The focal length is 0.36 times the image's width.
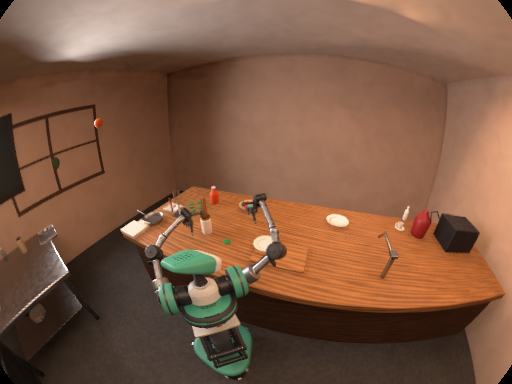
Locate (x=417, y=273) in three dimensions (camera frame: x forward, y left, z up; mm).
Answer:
(1080, -1410, -712)

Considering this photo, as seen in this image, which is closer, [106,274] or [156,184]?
[106,274]

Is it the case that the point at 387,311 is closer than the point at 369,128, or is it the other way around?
the point at 387,311

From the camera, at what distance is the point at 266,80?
3.105 m

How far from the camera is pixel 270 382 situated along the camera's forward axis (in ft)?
3.411

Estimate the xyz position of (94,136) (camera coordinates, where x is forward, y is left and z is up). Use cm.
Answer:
(237.5, 293.1, 100.7)

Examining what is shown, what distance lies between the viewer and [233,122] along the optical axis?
144.35 inches

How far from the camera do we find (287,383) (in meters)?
1.018

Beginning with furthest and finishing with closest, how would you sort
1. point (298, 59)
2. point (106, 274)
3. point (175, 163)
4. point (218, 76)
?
point (175, 163) → point (218, 76) → point (298, 59) → point (106, 274)

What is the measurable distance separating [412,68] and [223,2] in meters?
3.199

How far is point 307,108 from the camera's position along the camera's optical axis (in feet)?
10.113

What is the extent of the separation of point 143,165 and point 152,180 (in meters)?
0.475

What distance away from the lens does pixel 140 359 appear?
106.6 centimetres

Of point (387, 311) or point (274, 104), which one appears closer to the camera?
point (387, 311)

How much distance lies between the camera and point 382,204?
10.590 feet

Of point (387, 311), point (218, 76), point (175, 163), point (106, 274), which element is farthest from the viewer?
point (175, 163)

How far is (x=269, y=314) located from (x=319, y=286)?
1.926ft

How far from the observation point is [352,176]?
3.268m

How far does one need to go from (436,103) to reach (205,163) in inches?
206.55

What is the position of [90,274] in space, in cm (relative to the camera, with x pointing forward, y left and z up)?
(191.1, 262.2, -130.7)

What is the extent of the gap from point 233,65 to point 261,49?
0.797m

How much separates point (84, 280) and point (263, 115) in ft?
14.182

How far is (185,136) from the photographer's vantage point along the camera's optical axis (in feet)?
13.756
